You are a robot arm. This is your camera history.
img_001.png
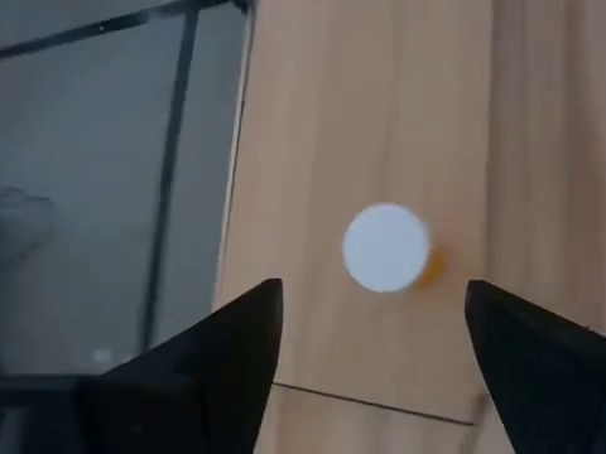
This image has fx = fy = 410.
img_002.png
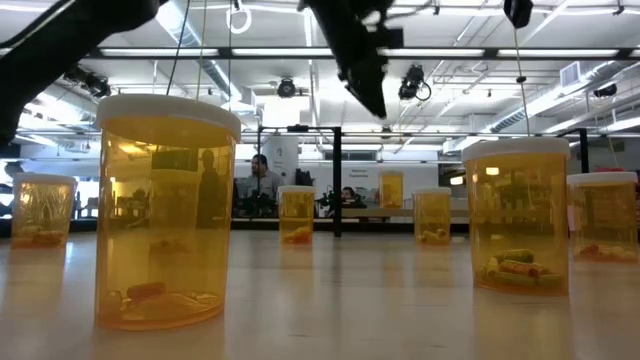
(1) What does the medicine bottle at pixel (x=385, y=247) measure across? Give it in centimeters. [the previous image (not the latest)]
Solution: 4.7 cm
